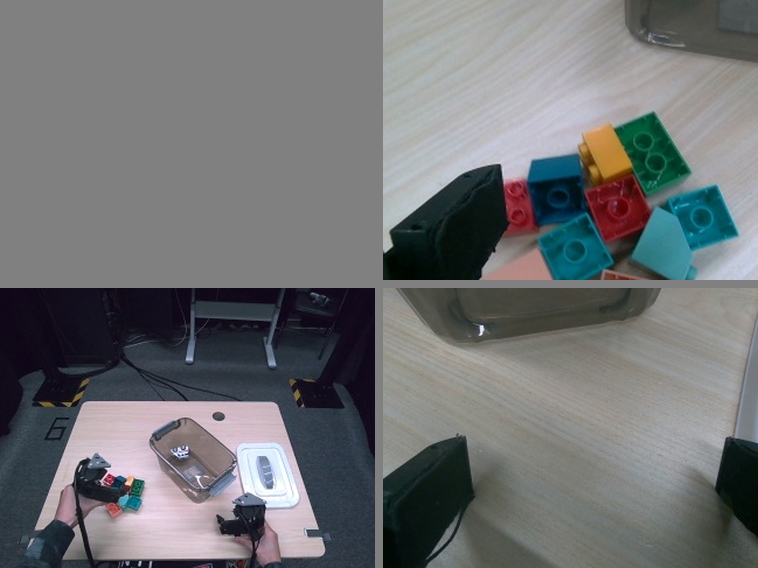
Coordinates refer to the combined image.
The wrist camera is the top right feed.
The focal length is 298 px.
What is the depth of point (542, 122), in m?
0.218
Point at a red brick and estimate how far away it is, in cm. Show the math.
Position in the image: (617, 207)
Endpoints: (609, 182), (628, 234)
Size in pixels = √((628 − 609)² + (234 − 182)²) = 55 px
Physical size ≈ 3.2 cm
Distance = focal length × physical size / size in pixels = 298 × 3.2 / 55 = 17.3 cm
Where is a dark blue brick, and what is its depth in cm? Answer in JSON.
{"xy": [556, 187], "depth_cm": 17.5}
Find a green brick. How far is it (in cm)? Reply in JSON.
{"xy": [651, 152], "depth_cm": 19.3}
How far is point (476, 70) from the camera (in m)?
0.235
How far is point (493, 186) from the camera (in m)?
0.086
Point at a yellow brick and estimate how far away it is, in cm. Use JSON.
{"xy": [606, 152], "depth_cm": 17.5}
